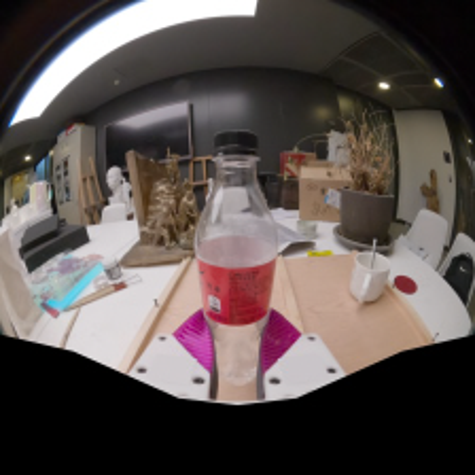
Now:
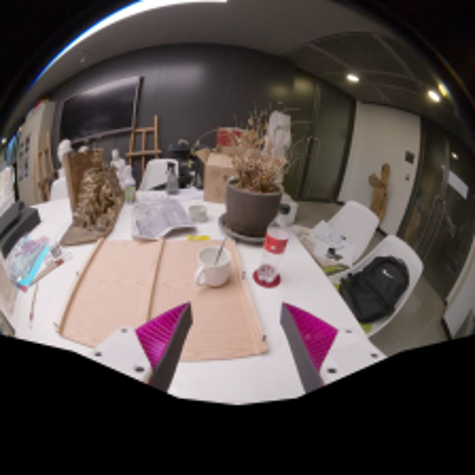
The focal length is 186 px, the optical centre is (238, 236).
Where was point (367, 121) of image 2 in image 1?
[406, 129]
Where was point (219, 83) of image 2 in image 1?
[271, 107]
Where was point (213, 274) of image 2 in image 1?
[378, 283]
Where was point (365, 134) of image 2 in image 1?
[408, 144]
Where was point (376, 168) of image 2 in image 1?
[425, 176]
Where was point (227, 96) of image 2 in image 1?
[282, 120]
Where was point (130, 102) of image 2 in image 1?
[183, 130]
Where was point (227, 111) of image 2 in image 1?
[285, 135]
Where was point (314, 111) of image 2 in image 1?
hidden
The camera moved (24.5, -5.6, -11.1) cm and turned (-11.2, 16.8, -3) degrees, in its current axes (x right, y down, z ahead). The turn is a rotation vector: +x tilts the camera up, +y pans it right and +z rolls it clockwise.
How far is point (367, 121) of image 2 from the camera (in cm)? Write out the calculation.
Same point in image 1: (406, 129)
Lens distortion: too large to triangulate
Depth ≈ 241.8 cm
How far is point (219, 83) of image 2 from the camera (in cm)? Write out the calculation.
Same point in image 1: (271, 107)
Lens distortion: too large to triangulate
Depth ≈ 187.4 cm
